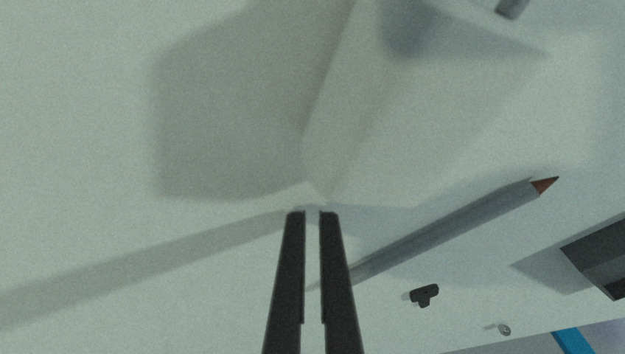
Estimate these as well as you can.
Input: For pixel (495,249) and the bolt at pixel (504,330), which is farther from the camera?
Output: the bolt at pixel (504,330)
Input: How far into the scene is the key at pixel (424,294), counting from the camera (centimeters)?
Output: 19.9 centimeters
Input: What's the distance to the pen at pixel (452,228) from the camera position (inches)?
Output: 5.0 inches
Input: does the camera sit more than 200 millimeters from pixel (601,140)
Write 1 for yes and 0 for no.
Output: 0
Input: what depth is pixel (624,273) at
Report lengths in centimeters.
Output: 26.9 centimeters
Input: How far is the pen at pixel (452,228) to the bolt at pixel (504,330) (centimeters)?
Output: 30.7 centimeters
